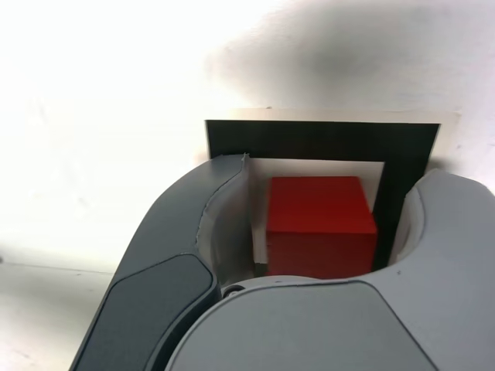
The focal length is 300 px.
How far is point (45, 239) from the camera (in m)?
0.19
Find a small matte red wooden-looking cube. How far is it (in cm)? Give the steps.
Location: (320, 226)
Edge pixels: (266, 228), (375, 227)
Size in the image = √((375 − 266)² + (228 − 227)²) = 109 px
Actual size ≈ 3.9 cm
Distance = focal length × actual size / size in the image = 300 × 3.9 / 109 = 10.7 cm
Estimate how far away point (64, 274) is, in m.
0.21
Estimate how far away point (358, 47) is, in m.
0.11
